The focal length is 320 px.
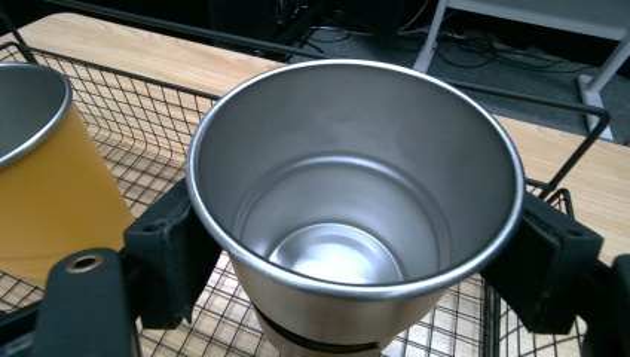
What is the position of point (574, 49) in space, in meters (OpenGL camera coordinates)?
(1.315, 0.650, -1.623)

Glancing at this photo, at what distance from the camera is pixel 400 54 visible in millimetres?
1628

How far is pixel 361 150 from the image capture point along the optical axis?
0.110 metres

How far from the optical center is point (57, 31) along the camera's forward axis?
1.341 feet

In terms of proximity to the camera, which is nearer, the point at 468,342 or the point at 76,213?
the point at 76,213

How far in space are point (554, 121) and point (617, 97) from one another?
39.1cm

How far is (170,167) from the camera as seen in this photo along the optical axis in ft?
0.863

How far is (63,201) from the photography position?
0.141 metres

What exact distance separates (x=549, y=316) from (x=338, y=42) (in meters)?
1.794

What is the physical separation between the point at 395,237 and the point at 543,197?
106mm

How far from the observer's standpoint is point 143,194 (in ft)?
0.803

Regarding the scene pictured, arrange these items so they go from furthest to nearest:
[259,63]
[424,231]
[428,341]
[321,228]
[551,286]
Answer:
[259,63] > [428,341] > [321,228] > [424,231] > [551,286]

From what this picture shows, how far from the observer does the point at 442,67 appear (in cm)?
155.4

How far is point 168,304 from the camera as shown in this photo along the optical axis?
6.7cm

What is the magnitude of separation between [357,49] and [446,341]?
5.421 feet

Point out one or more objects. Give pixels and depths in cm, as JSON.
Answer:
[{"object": "silver metal cup", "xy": [349, 216], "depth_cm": 12.6}, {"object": "orange cup", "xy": [45, 179], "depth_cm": 12.9}]

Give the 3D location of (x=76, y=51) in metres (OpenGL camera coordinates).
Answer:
(-0.282, 0.150, -0.380)

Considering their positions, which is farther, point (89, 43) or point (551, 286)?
point (89, 43)
